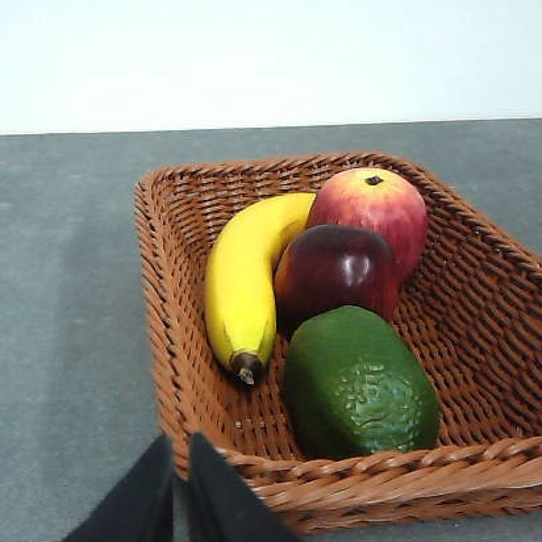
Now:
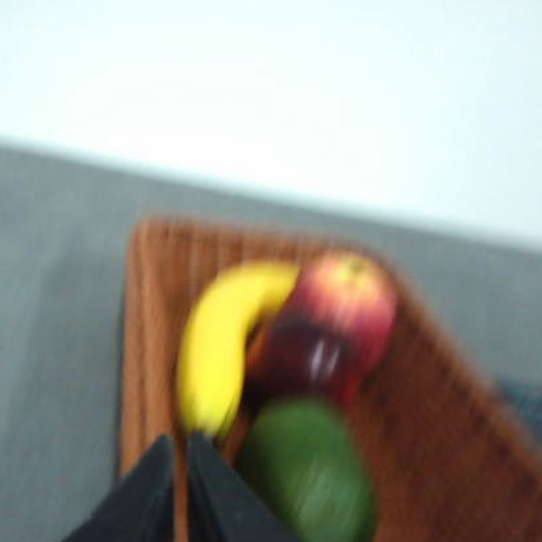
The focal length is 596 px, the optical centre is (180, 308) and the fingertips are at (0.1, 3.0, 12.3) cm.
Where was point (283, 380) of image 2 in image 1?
[316, 297]
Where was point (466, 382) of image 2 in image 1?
[517, 252]
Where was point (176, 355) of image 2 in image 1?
[203, 294]
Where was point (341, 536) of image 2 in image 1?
[400, 431]
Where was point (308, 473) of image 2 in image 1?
[354, 376]
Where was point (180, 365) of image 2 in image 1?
[208, 303]
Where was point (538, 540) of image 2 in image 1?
out of view
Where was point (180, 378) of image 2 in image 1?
[209, 315]
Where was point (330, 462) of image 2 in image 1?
[379, 361]
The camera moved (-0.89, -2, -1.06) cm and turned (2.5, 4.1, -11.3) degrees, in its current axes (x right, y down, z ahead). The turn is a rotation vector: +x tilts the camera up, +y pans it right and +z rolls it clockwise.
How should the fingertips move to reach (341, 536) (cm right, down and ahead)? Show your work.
Match in image 1: (400, 431)
Lens distortion: small
Without the rotation = (400, 431) rotated by (-2.5, -4.1, 11.3) degrees = (325, 492)
Parallax in y = 492 − 536 = -44 px
Pixels from centre = 492 − 308 = 184 px
Depth = (focal length × move down − pixels from centre × move ahead) / parallax = (596 × (-2) − 184 × (-1.06)) / (-44) = (-1192 − (-195.04)) / (-44) = -996.96 / (-44) = 22.7 cm
Right of the camera = (x − centre x) × depth / focal length = (341 − 180) × 22.7 / 596 = 6.1 cm
Down from the camera = (y − centre y) × depth / focal length = (536 − 308) × 22.7 / 596 = 8.7 cm
Offset = (right, down, depth) − fingertips = (6.1, 8.7, 22.7) − (0.1, 3.0, 12.3) = (6.0, 5.7, 10.4) cm
Between the fingers? no
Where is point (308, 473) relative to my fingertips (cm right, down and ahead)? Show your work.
Match in image 1: (354, 376)
Lens distortion: small
Without the rotation = (354, 376) rotated by (-2.5, -4.1, 11.3) degrees = (291, 429)
Parallax in y = 429 − 473 = -44 px
Pixels from centre = 429 − 308 = 121 px
Depth = (focal length × move down − pixels from centre × move ahead) / parallax = (596 × (-2) − 121 × (-1.06)) / (-44) = (-1192 − (-128.26)) / (-44) = -1063.74 / (-44) = 24.2 cm
Right of the camera = (x − centre x) × depth / focal length = (308 − 180) × 24.2 / 596 = 5.2 cm
Down from the camera = (y − centre y) × depth / focal length = (473 − 308) × 24.2 / 596 = 6.7 cm
Offset = (right, down, depth) − fingertips = (5.2, 6.7, 24.2) − (0.1, 3.0, 12.3) = (5.1, 3.7, 11.9) cm
Between the fingers? no
